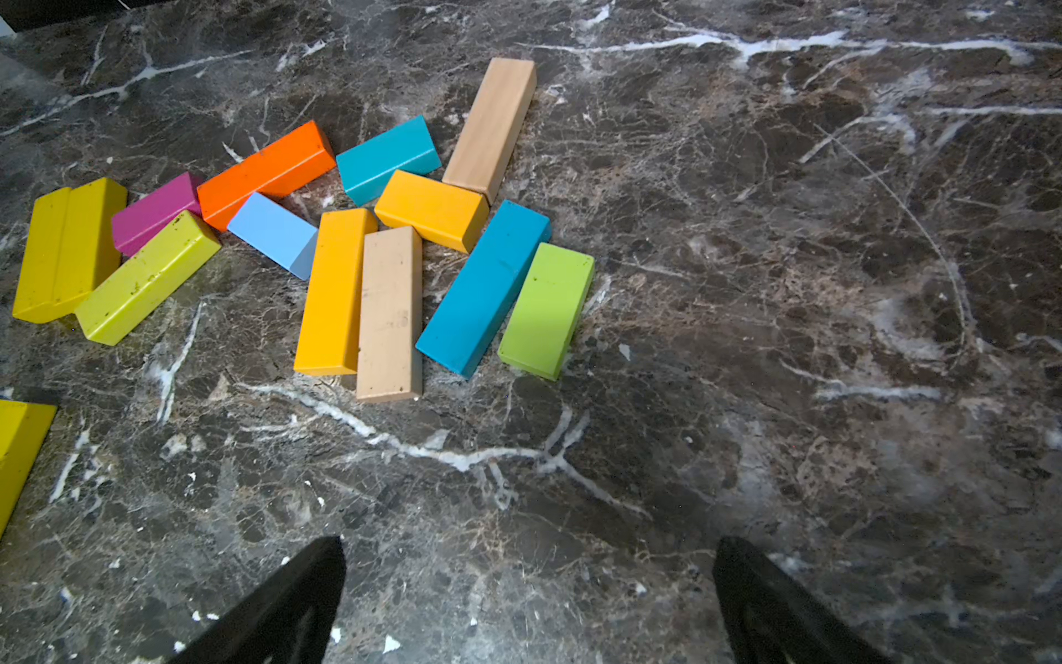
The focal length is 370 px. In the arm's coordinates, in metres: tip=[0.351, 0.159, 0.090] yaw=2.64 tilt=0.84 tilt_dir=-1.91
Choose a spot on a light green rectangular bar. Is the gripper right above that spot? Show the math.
Light green rectangular bar: pixel (546, 310)
Going straight down, the gripper lands at: (558, 527)
Offset right in the image ≈ -0.002 m
Offset up in the image ≈ 0.090 m
Image right, in the arm's axes = (cos(yaw), sin(yaw)) = (cos(2.64), sin(2.64)) = (-0.877, 0.481)
Image up, in the arm's axes = (-sin(yaw), cos(yaw)) = (-0.481, -0.877)
Move = offset right × image right + offset up × image up = -0.002 × (-0.877, 0.481) + 0.090 × (-0.481, -0.877) = (-0.042, -0.080) m
New position = tip + move = (0.351, 0.159) + (-0.042, -0.080) = (0.309, 0.079) m
Length of the move = √((-0.042)² + (-0.080)²) = 0.090 m
Lined up (within 0.02 m)? 0.090 ≥ 0.02, so no
